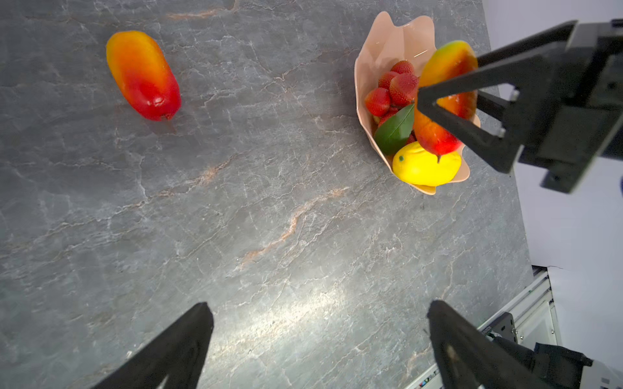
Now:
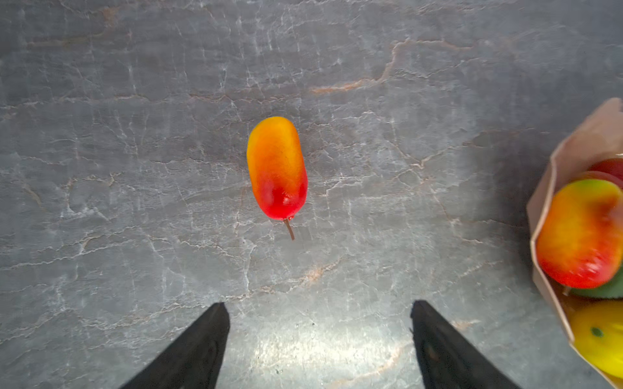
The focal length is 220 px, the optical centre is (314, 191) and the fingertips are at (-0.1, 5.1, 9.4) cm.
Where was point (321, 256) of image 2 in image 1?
[212, 157]
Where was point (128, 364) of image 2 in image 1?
[19, 294]
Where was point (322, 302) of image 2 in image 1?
[222, 195]
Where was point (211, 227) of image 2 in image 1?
[88, 145]
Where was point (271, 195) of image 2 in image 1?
[142, 98]
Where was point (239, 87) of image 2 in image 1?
[87, 10]
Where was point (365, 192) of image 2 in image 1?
[240, 102]
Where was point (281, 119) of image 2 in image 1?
[137, 32]
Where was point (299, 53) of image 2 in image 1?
out of view
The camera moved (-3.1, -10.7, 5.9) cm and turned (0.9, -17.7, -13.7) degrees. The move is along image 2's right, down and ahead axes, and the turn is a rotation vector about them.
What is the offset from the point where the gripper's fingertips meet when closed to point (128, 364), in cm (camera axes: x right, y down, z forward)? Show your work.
In image 1: (19, 294)
Lens distortion: small
Without the rotation = (19, 294) rotated by (-0.9, 17.7, 13.7) degrees = (145, 223)
Shift in y = 223 − 364 = -141 px
Pixels from centre = 223 − 191 = 32 px
Depth = (focal length × move down − pixels from centre × move ahead) ÷ shift = (220 × (-10.7) − 32 × 5.9) ÷ (-141) = (-2354 − 188.8) ÷ (-141) = -2542.8 ÷ (-141) = 18.0 cm
Right of the camera ≈ -15.3 cm
Down from the camera ≈ 13.3 cm
Offset = (right, down, depth) − fingertips = (-15.3, 13.3, 18.0) − (-0.1, 5.1, 9.4) = (-15.2, 8.2, 8.6) cm
If I closed now, would that point be between the fingertips? no
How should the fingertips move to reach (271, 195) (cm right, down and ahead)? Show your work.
In image 1: (142, 98)
Lens distortion: small
Without the rotation = (142, 98) rotated by (-0.9, 17.7, 13.7) degrees = (254, 91)
Shift in y = 91 − 195 = -104 px
Pixels from centre = 91 − 191 = -100 px
Depth = (focal length × move down − pixels from centre × move ahead) ÷ shift = (220 × (-10.7) − (-100) × 5.9) ÷ (-104) = (-2354 − (-590)) ÷ (-104) = -1764 ÷ (-104) = 17.0 cm
Right of the camera = (x − centre x) × depth ÷ focal length = (271 − 314) × 17.0 ÷ 220 = -3.3 cm
Down from the camera = (y − centre y) × depth ÷ focal length = (195 − 191) × 17.0 ÷ 220 = 0.3 cm
Offset = (right, down, depth) − fingertips = (-3.3, 0.3, 17.0) − (-0.1, 5.1, 9.4) = (-3.2, -4.8, 7.6) cm
If I closed now, would that point be between the fingertips? no
